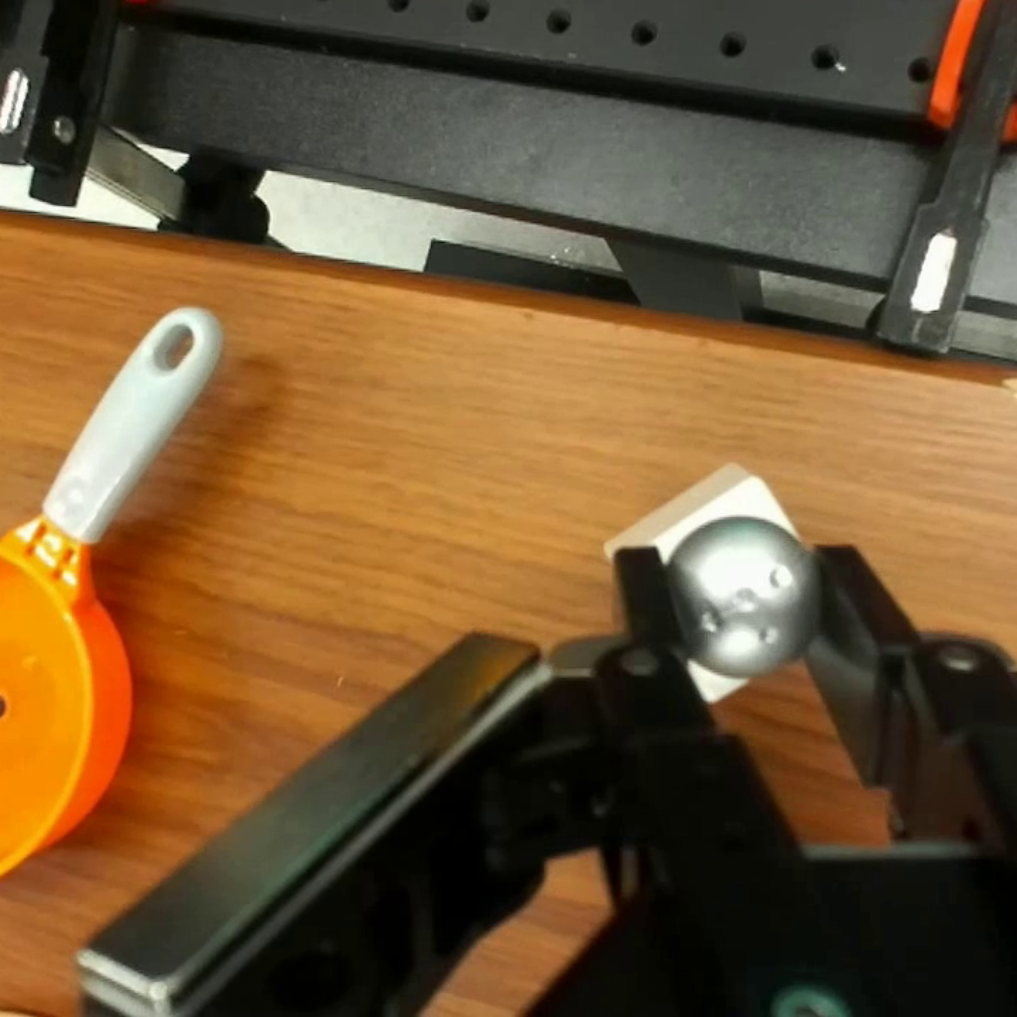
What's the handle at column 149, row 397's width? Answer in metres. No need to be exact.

It's about 0.02 m across.

